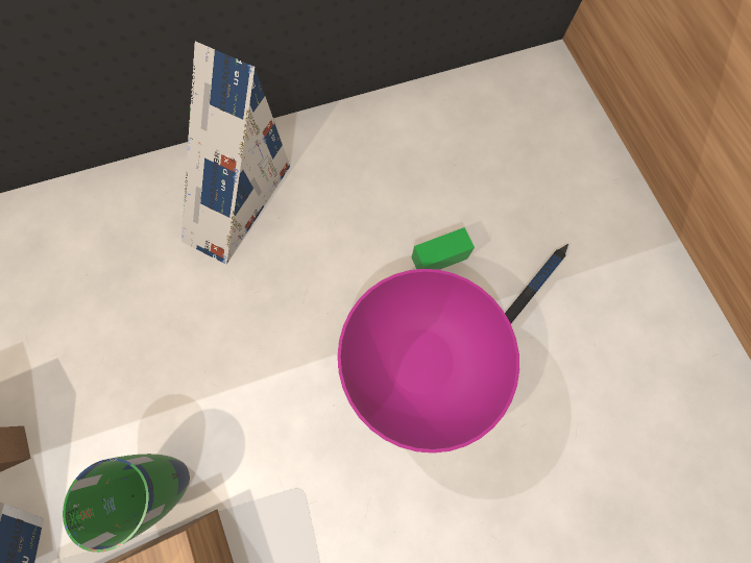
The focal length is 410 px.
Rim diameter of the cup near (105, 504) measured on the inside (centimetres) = 6.0
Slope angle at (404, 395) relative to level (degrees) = 13
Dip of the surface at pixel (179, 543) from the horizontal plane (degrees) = 0
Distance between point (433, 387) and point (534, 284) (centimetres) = 15.7
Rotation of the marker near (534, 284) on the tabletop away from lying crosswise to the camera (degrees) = 48
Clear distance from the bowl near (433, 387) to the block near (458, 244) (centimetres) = 1.7
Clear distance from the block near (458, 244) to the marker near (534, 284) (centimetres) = 6.8
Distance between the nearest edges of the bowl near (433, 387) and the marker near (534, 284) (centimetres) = 2.5
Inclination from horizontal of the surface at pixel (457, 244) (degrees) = 0
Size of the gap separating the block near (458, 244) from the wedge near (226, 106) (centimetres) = 18.2
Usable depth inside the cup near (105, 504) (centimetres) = 9.0
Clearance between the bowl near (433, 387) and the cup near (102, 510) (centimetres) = 16.1
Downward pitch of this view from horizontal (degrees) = 73
